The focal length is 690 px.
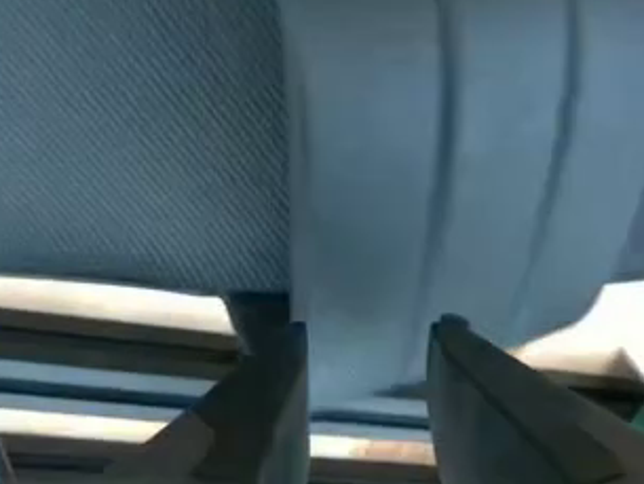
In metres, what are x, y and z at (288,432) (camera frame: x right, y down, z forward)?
(-0.004, 0.021, 0.076)

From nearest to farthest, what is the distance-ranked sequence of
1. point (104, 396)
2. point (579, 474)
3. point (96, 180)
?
point (579, 474) < point (96, 180) < point (104, 396)

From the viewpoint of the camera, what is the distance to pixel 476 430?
82 mm

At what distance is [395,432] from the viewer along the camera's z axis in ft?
0.735

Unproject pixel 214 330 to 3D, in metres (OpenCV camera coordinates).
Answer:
(-0.032, 0.026, 0.202)

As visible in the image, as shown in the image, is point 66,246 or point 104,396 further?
point 104,396

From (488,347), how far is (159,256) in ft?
0.325

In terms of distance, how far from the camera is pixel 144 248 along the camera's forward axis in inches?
6.56

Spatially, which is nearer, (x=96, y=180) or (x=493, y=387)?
(x=493, y=387)

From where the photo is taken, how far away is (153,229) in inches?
6.46

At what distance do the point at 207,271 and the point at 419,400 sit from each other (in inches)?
3.38

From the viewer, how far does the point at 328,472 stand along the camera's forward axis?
243 millimetres

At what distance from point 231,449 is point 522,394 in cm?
3.4

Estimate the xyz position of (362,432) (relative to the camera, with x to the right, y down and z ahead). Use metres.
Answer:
(0.013, 0.061, 0.221)

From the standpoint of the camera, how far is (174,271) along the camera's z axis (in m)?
0.171

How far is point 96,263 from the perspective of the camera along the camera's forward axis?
0.546 feet

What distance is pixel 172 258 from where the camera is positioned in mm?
169

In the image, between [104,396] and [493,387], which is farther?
[104,396]

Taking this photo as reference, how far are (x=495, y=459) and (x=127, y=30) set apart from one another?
11.1 cm

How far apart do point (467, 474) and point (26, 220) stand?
0.389ft

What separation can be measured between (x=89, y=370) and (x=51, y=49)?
0.295 ft

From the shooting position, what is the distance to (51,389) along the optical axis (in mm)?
190

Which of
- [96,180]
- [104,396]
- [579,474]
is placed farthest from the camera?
[104,396]
